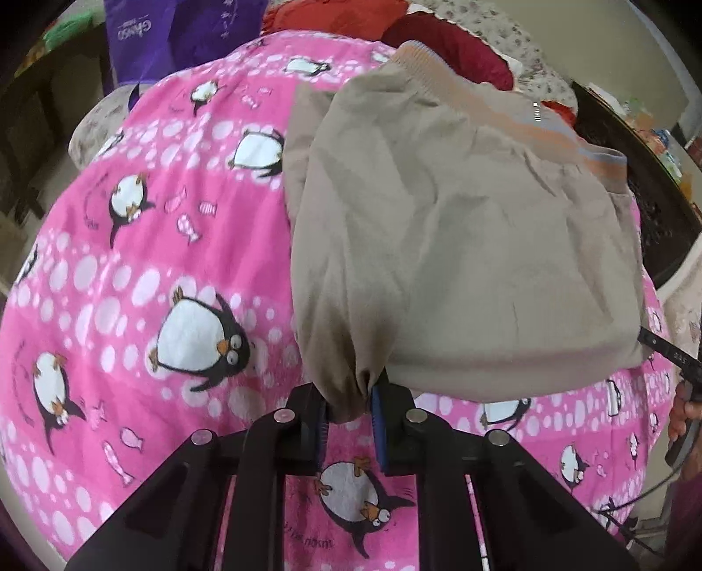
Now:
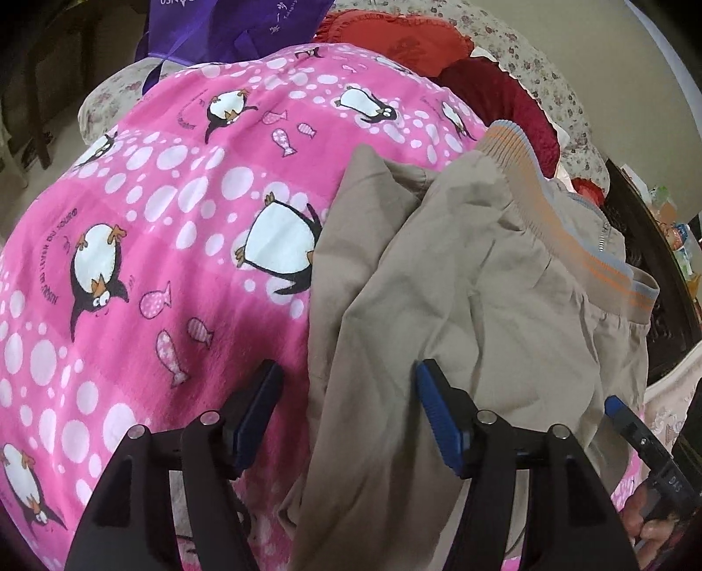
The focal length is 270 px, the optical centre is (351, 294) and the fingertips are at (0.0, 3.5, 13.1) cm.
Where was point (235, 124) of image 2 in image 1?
[213, 100]
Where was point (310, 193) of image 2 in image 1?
[274, 123]
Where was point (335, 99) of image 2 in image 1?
[282, 68]
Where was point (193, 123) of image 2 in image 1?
[182, 108]
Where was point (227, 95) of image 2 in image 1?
[202, 86]
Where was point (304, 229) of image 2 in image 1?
[273, 142]
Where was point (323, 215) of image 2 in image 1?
[285, 133]
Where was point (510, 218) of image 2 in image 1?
[424, 97]
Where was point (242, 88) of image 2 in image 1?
[213, 78]
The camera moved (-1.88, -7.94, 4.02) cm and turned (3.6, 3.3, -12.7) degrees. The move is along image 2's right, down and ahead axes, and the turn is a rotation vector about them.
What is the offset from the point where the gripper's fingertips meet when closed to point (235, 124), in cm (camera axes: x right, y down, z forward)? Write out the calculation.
Match in image 1: (213, 100)
Lens distortion: too large to triangulate
Depth ≈ 14.0 cm
Right of the camera ≈ -7.6 cm
Down from the camera ≈ -11.1 cm
Offset = (right, down, depth) - fingertips = (-7.6, -11.1, 14.0) - (0.0, 3.5, 13.1) = (-7.6, -14.6, 0.9) cm
Between the fingers? no
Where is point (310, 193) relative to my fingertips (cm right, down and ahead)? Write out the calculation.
Match in image 1: (274, 123)
Lens distortion: too large to triangulate
Depth ≈ 14.5 cm
Right of the camera ≈ -2.3 cm
Down from the camera ≈ -5.8 cm
Offset = (right, down, depth) - fingertips = (-2.3, -5.8, 14.5) - (0.0, 3.5, 13.1) = (-2.3, -9.3, 1.4) cm
Between the fingers? no
